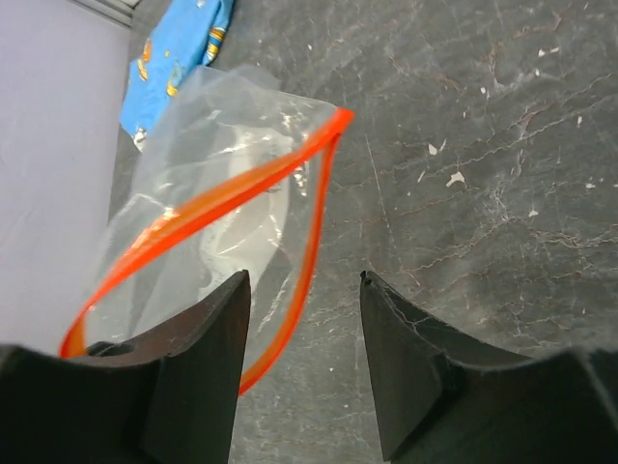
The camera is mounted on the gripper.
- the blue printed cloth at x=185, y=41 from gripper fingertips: 41.3 centimetres
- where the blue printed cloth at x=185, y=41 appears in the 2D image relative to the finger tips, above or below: above
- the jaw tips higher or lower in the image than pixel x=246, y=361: higher
